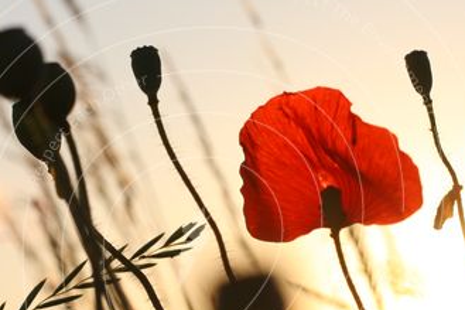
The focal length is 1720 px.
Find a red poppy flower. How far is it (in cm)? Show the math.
Location: (318, 164)
Edge pixels: (243, 157), (419, 179)
Apparent size = √((419 - 243)² + (179 - 157)²) = 177 px
Physical size ≈ 6.5 cm
Distance = focal length × physical size / apparent size = 1720 × 6.5 / 177 = 63.2 cm
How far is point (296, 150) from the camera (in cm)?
62.8
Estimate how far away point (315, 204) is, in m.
0.640
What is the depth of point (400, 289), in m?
0.681
